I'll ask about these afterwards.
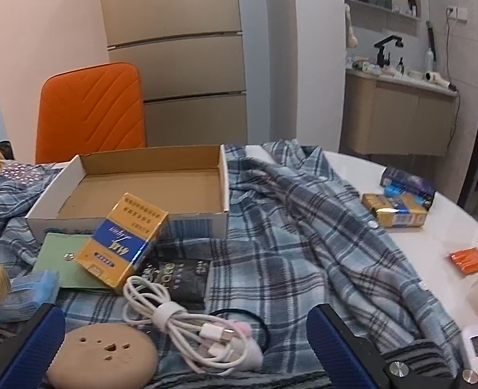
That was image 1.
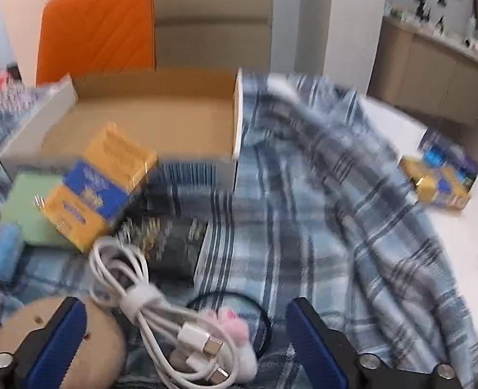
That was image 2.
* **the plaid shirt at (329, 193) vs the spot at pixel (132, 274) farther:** plaid shirt at (329, 193)
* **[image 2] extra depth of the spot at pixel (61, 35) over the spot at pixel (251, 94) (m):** 0.19
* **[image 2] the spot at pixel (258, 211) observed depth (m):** 0.22
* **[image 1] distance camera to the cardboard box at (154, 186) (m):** 0.41
